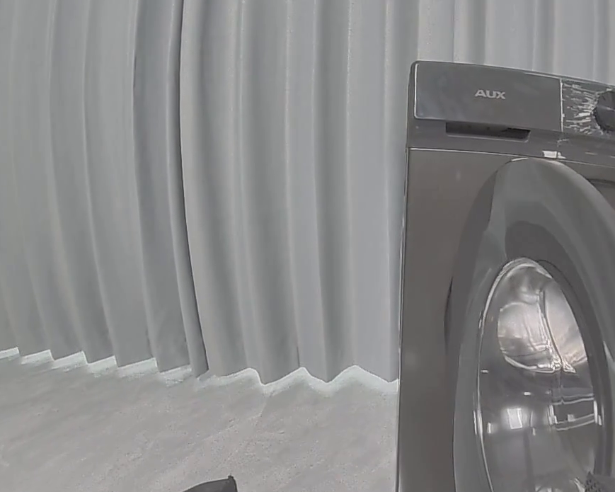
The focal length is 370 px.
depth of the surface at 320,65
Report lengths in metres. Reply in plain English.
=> The estimated depth of the surface at 320,65 from the camera is 0.992 metres.
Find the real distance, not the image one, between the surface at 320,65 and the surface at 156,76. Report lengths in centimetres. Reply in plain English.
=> The actual distance between the surface at 320,65 and the surface at 156,76 is close to 49.7 centimetres.
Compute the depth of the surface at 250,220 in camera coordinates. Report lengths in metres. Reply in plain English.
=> Relative to the camera, the surface at 250,220 sits at a depth of 1.112 metres.
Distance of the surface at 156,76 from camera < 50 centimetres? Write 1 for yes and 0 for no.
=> 0
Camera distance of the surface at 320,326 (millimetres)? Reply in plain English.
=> The distance between the lens and the surface at 320,326 is 1158 millimetres.
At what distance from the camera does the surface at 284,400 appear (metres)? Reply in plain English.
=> Looking through the camera, the surface at 284,400 is about 1.119 metres away.
